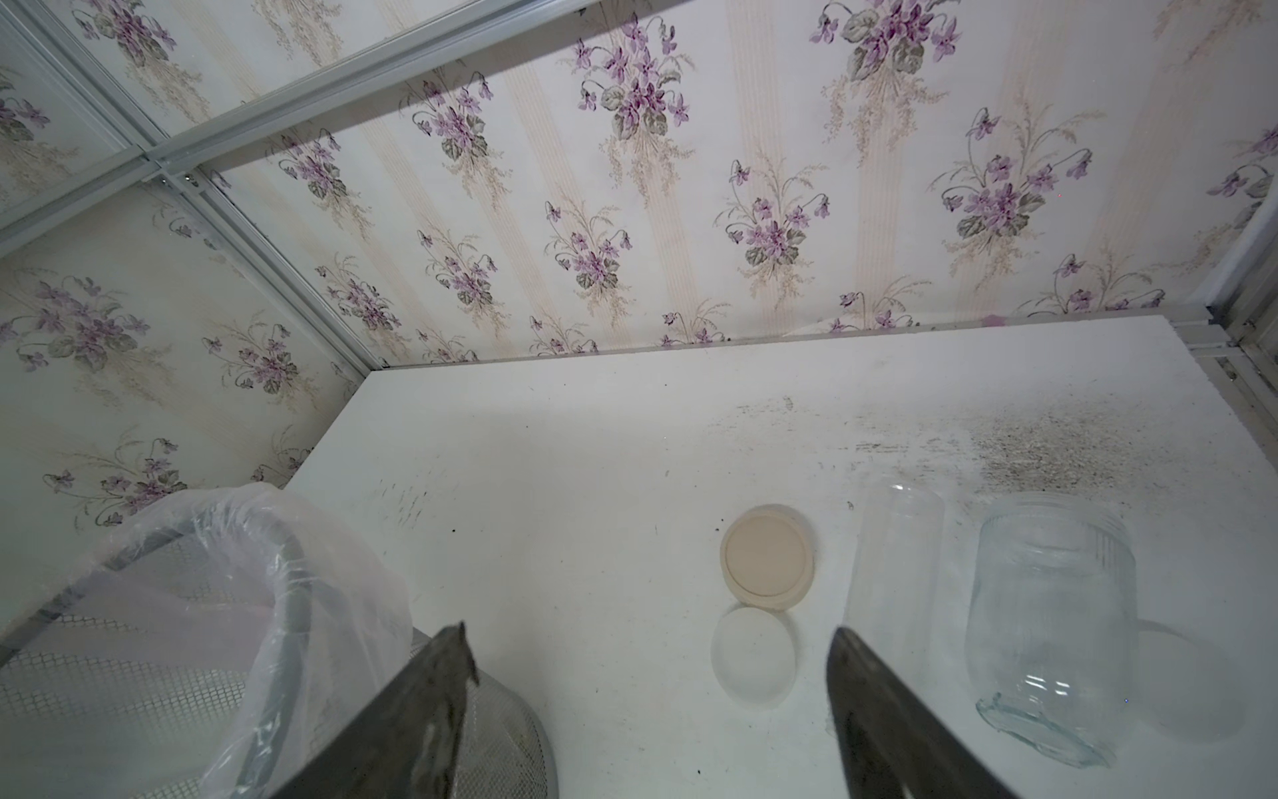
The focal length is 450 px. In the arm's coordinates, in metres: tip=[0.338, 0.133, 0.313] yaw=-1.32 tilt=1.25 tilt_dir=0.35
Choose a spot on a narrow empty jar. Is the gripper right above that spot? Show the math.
Narrow empty jar: at (892, 574)
Going straight down, the gripper lands: below the image
Offset right in the image ≈ 0.116 m
Offset up in the image ≈ 0.132 m
Image right, in the arm's axes = (cos(yaw), sin(yaw)) = (cos(-1.32), sin(-1.32)) = (0.248, -0.969)
Image up, in the arm's axes = (-sin(yaw), cos(yaw)) = (0.969, 0.248)
Move = offset right · image right + offset up · image up = 0.116 · (0.248, -0.969) + 0.132 · (0.969, 0.248) = (0.157, -0.080) m
Goal = tip + move = (0.338, 0.133) + (0.157, -0.080) = (0.495, 0.053) m
Length of the move = √(0.157² + (-0.080)²) = 0.176 m
Lined up (within 0.02 m)? 0.176 ≥ 0.02, so no
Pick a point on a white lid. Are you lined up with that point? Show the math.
White lid: at (754, 658)
Going straight down, the gripper lands: below the image
Offset right in the image ≈ -0.005 m
Offset up in the image ≈ 0.083 m
Image right, in the arm's axes = (cos(yaw), sin(yaw)) = (cos(-1.32), sin(-1.32)) = (0.248, -0.969)
Image up, in the arm's axes = (-sin(yaw), cos(yaw)) = (0.969, 0.248)
Move = offset right · image right + offset up · image up = -0.005 · (0.248, -0.969) + 0.083 · (0.969, 0.248) = (0.079, 0.025) m
Goal = tip + move = (0.338, 0.133) + (0.079, 0.025) = (0.417, 0.158) m
Length of the move = √(0.079² + 0.025²) = 0.083 m
Lined up (within 0.02 m)? 0.083 ≥ 0.02, so no
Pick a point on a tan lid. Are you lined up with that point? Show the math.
Tan lid: at (767, 556)
Going straight down, the gripper lands: below the image
Offset right in the image ≈ 0.021 m
Offset up in the image ≈ 0.157 m
Image right, in the arm's axes = (cos(yaw), sin(yaw)) = (cos(-1.32), sin(-1.32)) = (0.248, -0.969)
Image up, in the arm's axes = (-sin(yaw), cos(yaw)) = (0.969, 0.248)
Move = offset right · image right + offset up · image up = 0.021 · (0.248, -0.969) + 0.157 · (0.969, 0.248) = (0.157, 0.019) m
Goal = tip + move = (0.338, 0.133) + (0.157, 0.019) = (0.495, 0.152) m
Length of the move = √(0.157² + 0.019²) = 0.158 m
Lined up (within 0.02 m)? 0.158 ≥ 0.02, so no
